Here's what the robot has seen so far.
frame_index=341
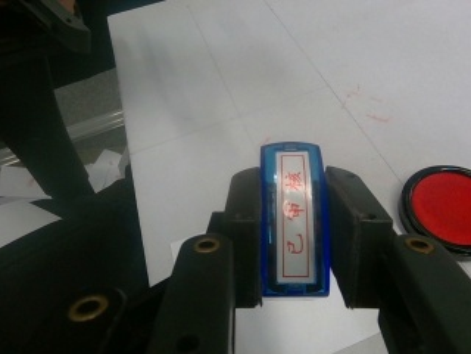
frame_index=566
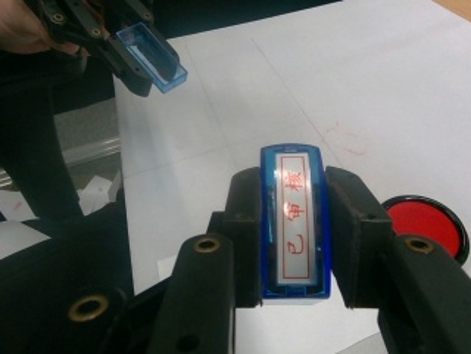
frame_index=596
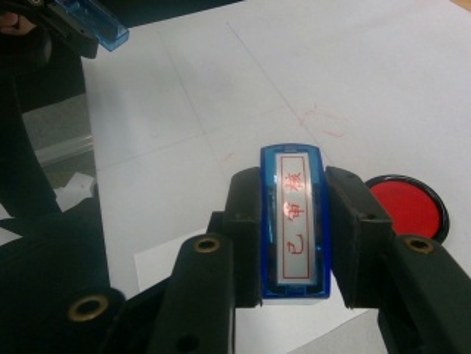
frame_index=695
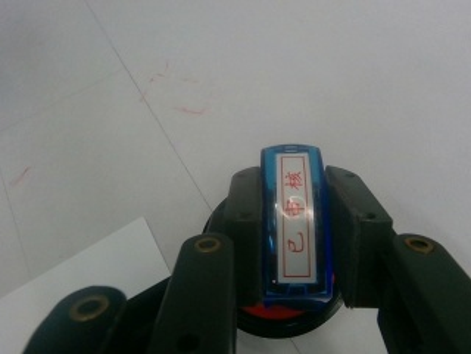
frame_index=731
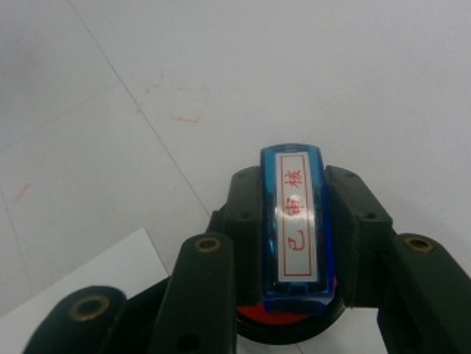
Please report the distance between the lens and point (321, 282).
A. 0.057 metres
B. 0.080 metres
B.

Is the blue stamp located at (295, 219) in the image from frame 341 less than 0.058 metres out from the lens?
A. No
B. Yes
A.

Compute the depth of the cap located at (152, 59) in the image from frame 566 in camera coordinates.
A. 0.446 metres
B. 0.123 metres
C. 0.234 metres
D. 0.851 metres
C.

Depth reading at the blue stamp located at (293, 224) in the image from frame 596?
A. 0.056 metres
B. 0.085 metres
B.

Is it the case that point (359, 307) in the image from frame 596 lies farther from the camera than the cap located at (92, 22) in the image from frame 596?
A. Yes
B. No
B.

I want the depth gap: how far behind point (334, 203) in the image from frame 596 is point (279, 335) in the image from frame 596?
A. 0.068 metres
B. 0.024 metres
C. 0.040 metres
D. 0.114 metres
D.

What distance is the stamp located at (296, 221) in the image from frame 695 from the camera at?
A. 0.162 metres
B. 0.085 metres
B.

